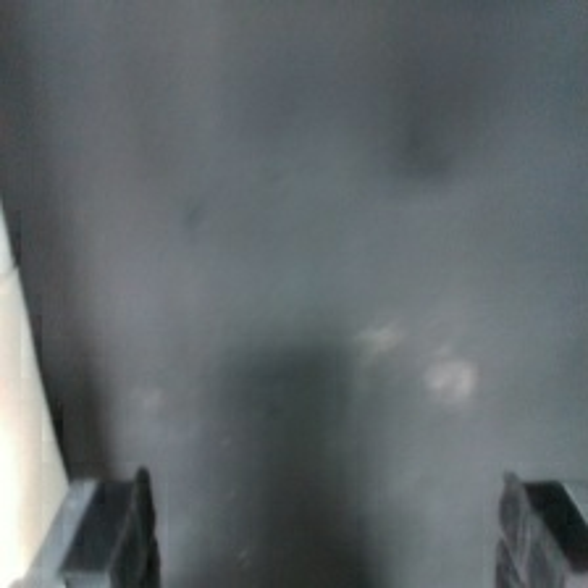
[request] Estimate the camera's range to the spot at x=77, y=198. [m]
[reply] It's roughly 0.114 metres from the lens.
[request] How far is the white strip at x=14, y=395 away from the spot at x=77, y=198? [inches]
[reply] Approximately 1.5 inches.
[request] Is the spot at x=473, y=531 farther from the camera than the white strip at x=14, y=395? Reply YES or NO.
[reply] YES
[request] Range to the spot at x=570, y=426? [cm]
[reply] The camera is 13.3 centimetres from the spot at x=570, y=426.
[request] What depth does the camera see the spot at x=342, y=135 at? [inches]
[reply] 4.3 inches.
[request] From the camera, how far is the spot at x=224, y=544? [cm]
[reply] It's roughly 14.6 centimetres from the lens.
